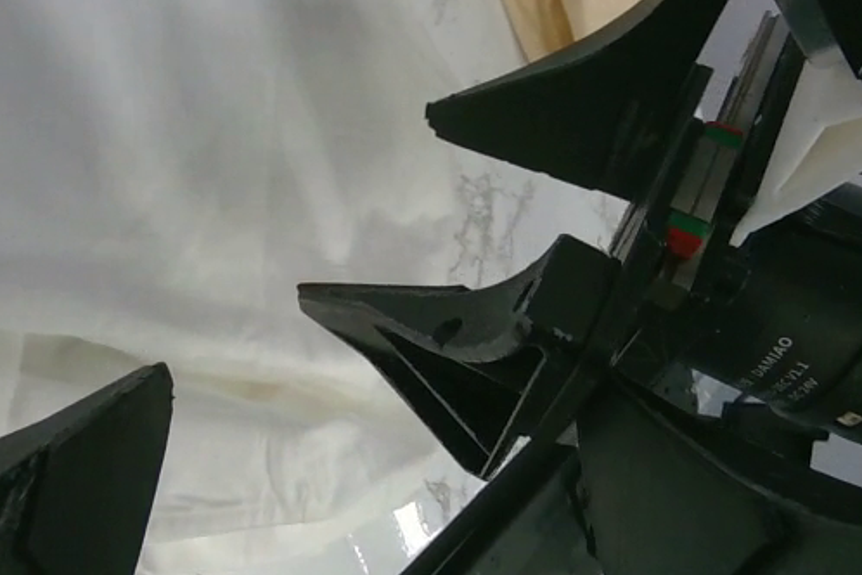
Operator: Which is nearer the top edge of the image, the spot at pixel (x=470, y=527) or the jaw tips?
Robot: the jaw tips
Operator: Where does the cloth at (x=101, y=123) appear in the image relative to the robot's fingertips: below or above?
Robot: above
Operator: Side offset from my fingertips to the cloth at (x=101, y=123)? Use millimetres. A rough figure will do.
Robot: 107 to the left
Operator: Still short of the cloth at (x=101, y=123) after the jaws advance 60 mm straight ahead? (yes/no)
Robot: yes
